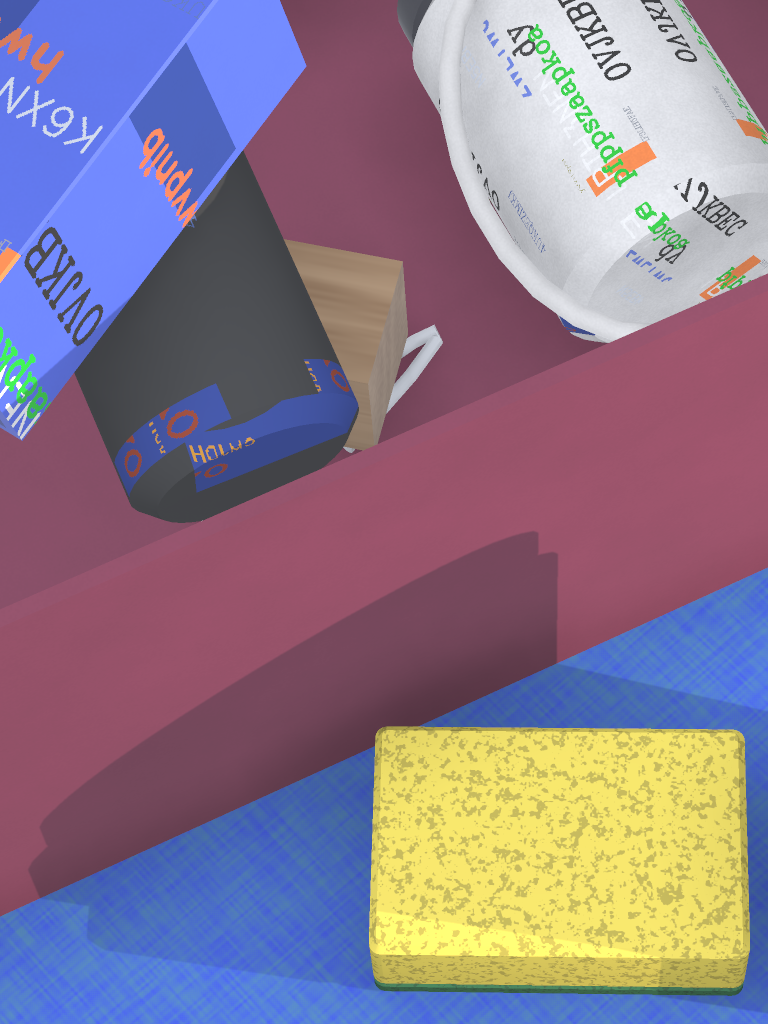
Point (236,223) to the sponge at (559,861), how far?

~7.8 in

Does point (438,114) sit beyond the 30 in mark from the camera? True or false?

True.

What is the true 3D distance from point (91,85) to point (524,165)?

The distance is about 6.7 in.

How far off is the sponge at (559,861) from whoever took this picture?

It's 33.4 in away.

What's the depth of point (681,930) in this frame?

Maybe 33.0 in.

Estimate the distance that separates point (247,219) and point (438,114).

Best guess: 6.3 in.

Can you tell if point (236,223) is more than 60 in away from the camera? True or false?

False.

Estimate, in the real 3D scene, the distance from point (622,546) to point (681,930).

I get 4.3 in.

